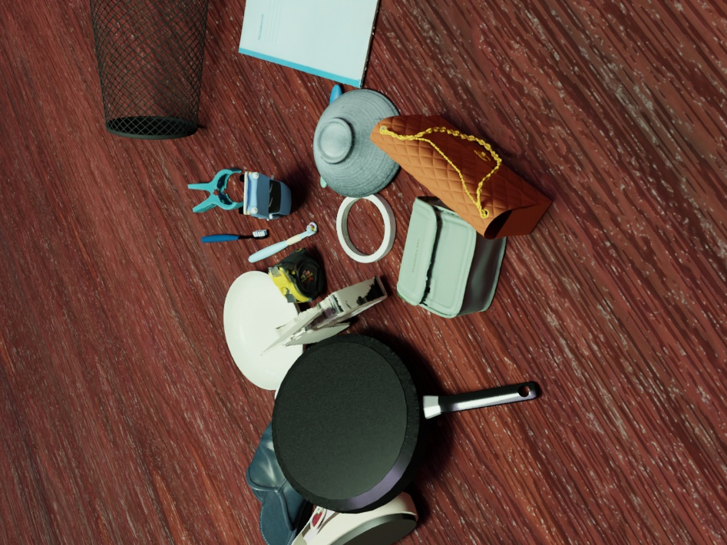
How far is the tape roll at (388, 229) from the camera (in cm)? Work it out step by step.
Edge pixels: (367, 196), (367, 263)
Real size ≈ 8.8 cm
Size in the image = 263 − 196 = 67 px
Focal length ≈ 700 px
Depth = focal length × real size ÷ size in the image = 700 × 8.8 ÷ 67 = 91.9 cm
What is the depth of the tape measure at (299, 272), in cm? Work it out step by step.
Edge pixels: (286, 256), (314, 299)
Real size ≈ 7.2 cm
Size in the image = √((314 − 286)² + (299 − 256)²) = 51 px
Depth = focal length × real size ÷ size in the image = 700 × 7.2 ÷ 51 = 98.8 cm
